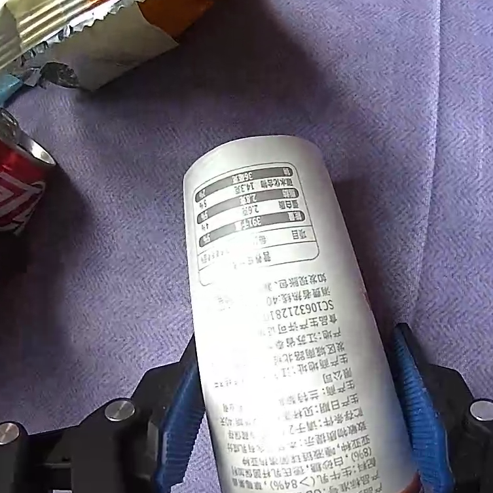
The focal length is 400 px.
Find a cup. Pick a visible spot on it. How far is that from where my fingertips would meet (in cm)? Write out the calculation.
Where the fingertips would meet: pixel (306, 344), depth ≈ 12.9 cm
Cup: pixel (290, 348), depth ≈ 8.1 cm
Ahead = object depth - fingertip depth = 8.1 - 12.9 = -4.8 cm
Right of the fingertips ≈ -0.4 cm
Down from the fingertips ≈ -1.3 cm
Distance = sqrt(ahead^2 + right^2 + down^2) = sqrt((-4.8)^2 + (-0.4)^2 + (-1.3)^2) = 5.0 cm
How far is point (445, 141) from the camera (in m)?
0.137
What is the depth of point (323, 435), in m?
0.074
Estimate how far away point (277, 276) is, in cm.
8.7
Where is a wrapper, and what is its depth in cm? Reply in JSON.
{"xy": [112, 2], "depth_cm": 6.3}
